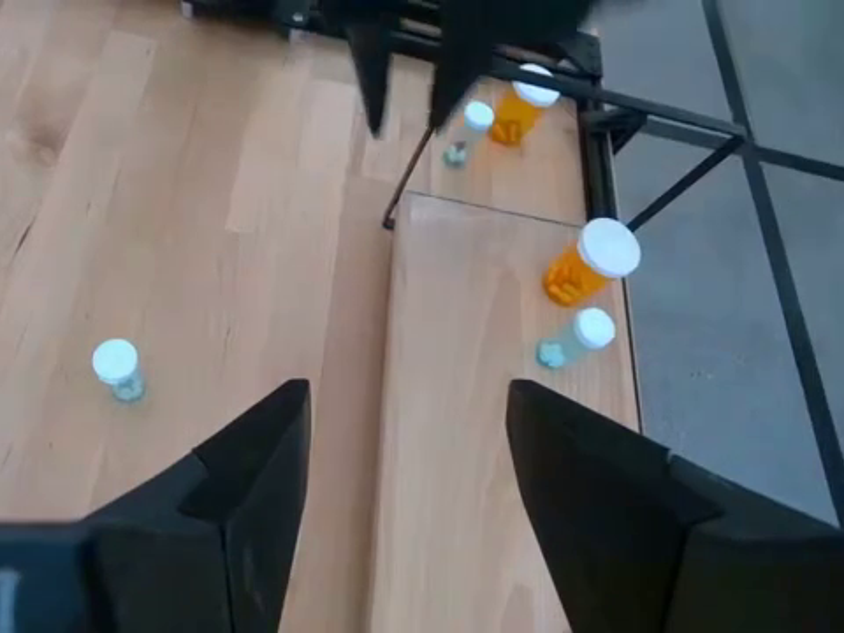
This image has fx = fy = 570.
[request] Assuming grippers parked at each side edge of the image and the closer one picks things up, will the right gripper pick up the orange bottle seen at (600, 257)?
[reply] yes
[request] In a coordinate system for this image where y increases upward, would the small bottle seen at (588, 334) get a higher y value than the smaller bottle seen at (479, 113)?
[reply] no
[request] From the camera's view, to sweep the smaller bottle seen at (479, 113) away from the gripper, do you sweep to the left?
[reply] no
